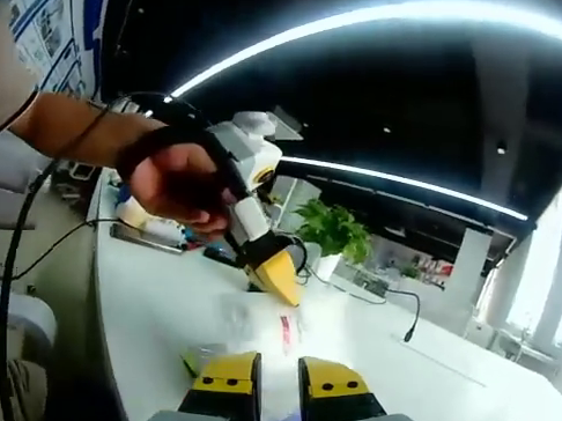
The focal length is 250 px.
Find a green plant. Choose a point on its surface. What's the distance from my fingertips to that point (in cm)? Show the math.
Where the fingertips would meet: at (309, 337), depth ≈ 12.8 cm
Green plant: at (330, 227), depth ≈ 96.8 cm
Forward = object depth - fingertip depth = 96.8 - 12.8 = 84.0 cm
Right of the fingertips ≈ 15.2 cm
Down from the fingertips ≈ -9.6 cm
Total distance = sqrt(forward^2 + right^2 + down^2) = sqrt(84.0^2 + 15.2^2 + (-9.6)^2) = 85.9 cm
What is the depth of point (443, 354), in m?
0.498
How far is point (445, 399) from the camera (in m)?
0.256
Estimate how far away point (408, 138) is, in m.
2.848
